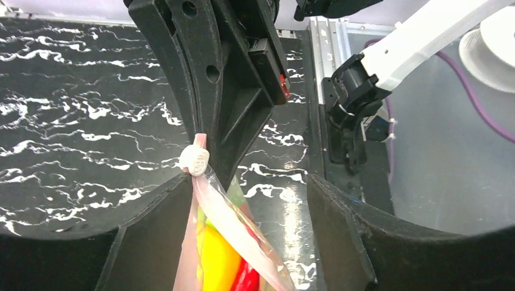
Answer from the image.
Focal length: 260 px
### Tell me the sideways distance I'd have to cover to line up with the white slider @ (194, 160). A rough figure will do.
About 1 in to the left.

